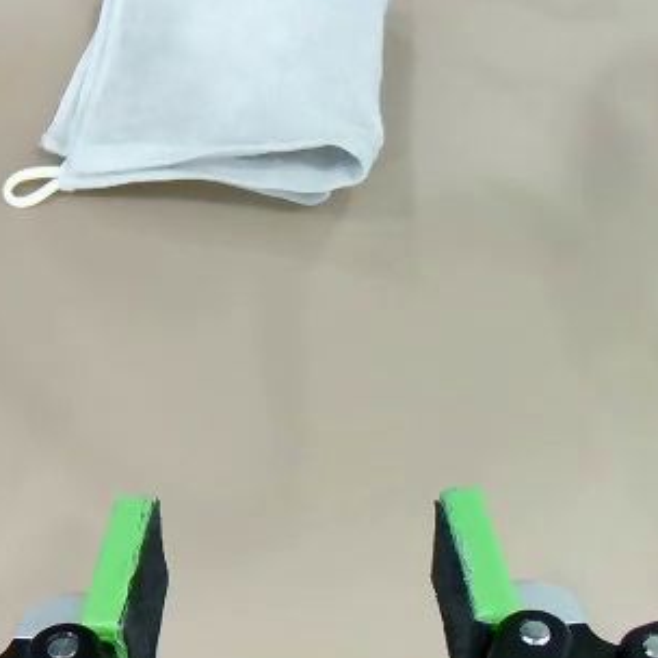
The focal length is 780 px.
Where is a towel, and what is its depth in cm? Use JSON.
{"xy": [230, 72], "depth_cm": 47.6}
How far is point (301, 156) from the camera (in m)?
0.459
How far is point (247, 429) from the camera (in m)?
0.399
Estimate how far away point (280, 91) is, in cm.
47.2
